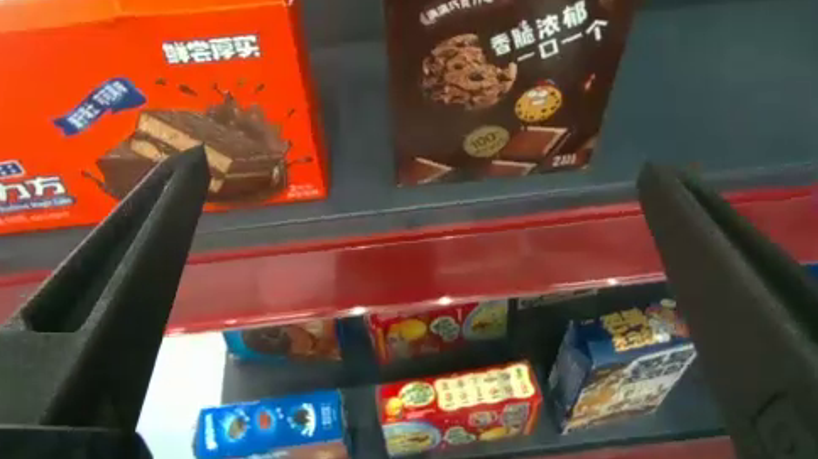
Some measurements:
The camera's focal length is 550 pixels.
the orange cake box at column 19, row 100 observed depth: 20 cm
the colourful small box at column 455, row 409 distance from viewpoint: 50 cm
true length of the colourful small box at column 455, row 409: 15 cm
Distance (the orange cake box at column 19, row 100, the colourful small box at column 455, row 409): 43 cm
